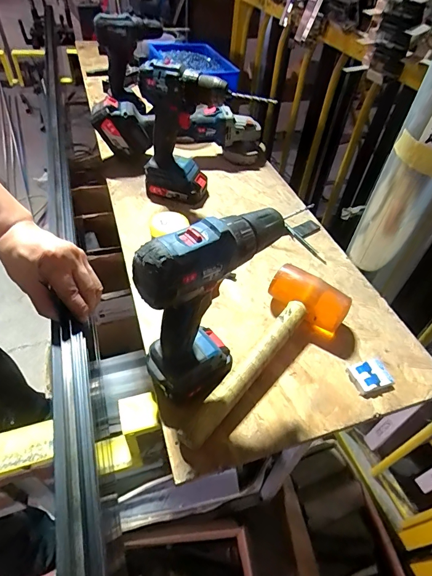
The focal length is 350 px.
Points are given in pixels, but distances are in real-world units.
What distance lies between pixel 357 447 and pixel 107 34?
1.329 meters

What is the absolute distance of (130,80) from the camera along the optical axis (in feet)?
3.752

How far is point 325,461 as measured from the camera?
1.120 metres

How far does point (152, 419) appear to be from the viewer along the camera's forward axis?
1.352 ft

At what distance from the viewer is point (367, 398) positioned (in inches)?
17.30

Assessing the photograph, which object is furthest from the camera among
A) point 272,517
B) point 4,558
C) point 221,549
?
point 272,517

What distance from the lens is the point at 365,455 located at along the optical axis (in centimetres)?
108.7

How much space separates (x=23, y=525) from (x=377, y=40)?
1.336 meters

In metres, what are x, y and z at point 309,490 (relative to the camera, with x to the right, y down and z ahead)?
(0.279, 0.607, 1.058)

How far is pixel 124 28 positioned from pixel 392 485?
1.407m

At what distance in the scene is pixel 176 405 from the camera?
0.410m

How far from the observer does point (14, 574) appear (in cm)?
85.8

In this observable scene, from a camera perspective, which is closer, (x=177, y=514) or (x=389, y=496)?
(x=177, y=514)

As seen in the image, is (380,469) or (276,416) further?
(380,469)

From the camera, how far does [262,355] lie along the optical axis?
16.92 inches

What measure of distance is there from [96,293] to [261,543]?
41.09 inches

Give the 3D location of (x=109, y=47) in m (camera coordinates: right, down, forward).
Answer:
(-0.255, -0.580, 0.851)

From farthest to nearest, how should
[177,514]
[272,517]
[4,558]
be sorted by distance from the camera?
[272,517] > [4,558] > [177,514]

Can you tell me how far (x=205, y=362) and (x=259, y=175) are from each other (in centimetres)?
53.8

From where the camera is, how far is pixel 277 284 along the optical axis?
1.647ft

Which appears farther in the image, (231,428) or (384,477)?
(384,477)

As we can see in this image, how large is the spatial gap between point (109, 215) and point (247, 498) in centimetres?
108.4

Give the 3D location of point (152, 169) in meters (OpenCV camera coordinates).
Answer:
(-0.122, -0.227, 0.678)
